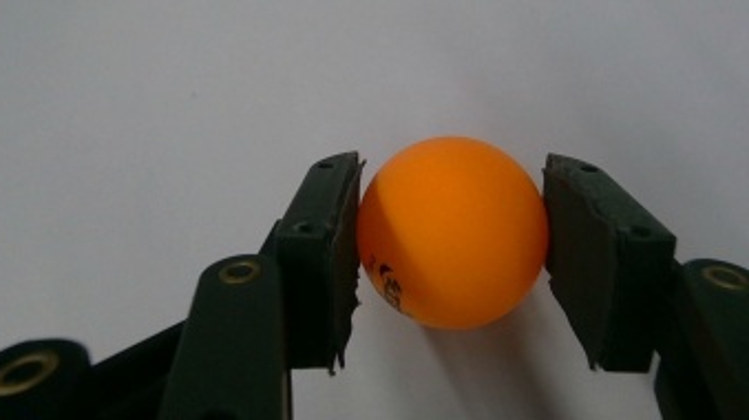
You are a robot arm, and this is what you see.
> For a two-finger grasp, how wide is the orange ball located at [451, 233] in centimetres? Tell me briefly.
For the orange ball located at [451, 233], the width is 3.3 centimeters.
